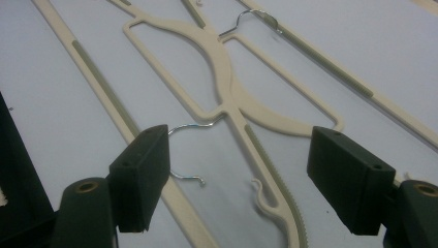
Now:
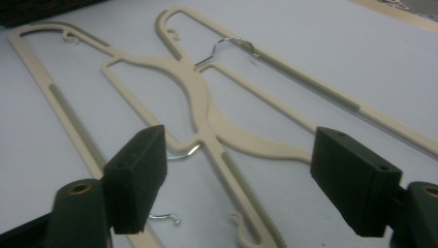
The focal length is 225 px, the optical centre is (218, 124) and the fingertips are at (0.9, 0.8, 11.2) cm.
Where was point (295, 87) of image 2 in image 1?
[314, 68]
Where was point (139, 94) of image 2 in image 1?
[164, 60]
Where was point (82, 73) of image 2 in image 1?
[104, 32]
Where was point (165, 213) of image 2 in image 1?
[192, 174]
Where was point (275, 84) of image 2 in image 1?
[295, 63]
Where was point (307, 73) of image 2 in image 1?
[326, 55]
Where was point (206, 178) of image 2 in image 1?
[229, 146]
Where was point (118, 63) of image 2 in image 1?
[140, 24]
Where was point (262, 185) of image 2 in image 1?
[280, 157]
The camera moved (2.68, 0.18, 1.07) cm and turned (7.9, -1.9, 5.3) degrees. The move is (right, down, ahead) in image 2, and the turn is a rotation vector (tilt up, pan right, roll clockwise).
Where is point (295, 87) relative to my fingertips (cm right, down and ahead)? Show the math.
In image 1: (314, 68)
Lens distortion: small
Corrected for the turn = (314, 68) rotated by (-7.9, 1.9, -5.3) degrees = (316, 91)
Shift in x = 316 − 295 = 21 px
Pixels from centre = 316 − 218 = 98 px
Depth = (focal length × move right − pixels from centre × move ahead) ÷ shift = (225 × 2.68 − 98 × 1.07) ÷ 21 = (603 − 104.86) ÷ 21 = 498.14 ÷ 21 = 23.7 cm
Right of the camera = (x − centre x) × depth ÷ focal length = (295 − 218) × 23.7 ÷ 225 = 8.1 cm
Down from the camera = (y − centre y) × depth ÷ focal length = (87 − 124) × 23.7 ÷ 225 = -3.9 cm
From the fingertips = (right, down, depth) − fingertips = (8.1, -3.9, 23.7) − (0.9, 0.8, 11.2) = (7.2, -4.7, 12.5) cm
Between the fingers? no
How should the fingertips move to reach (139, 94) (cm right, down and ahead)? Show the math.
In image 1: (164, 60)
Lens distortion: small
Corrected for the turn = (164, 60) rotated by (-7.9, 1.9, -5.3) degrees = (169, 97)
Shift in x = 169 − 139 = 30 px
Pixels from centre = 169 − 218 = -49 px
Depth = (focal length × move right − pixels from centre × move ahead) ÷ shift = (225 × 2.68 − (-49) × 1.07) ÷ 30 = (603 − (-52.43)) ÷ 30 = 655.43 ÷ 30 = 21.8 cm
Right of the camera = (x − centre x) × depth ÷ focal length = (139 − 218) × 21.8 ÷ 225 = -7.7 cm
Down from the camera = (y − centre y) × depth ÷ focal length = (94 − 124) × 21.8 ÷ 225 = -2.9 cm
From the fingertips = (right, down, depth) − fingertips = (-7.7, -2.9, 21.8) − (0.9, 0.8, 11.2) = (-8.6, -3.7, 10.6) cm
Between the fingers? no
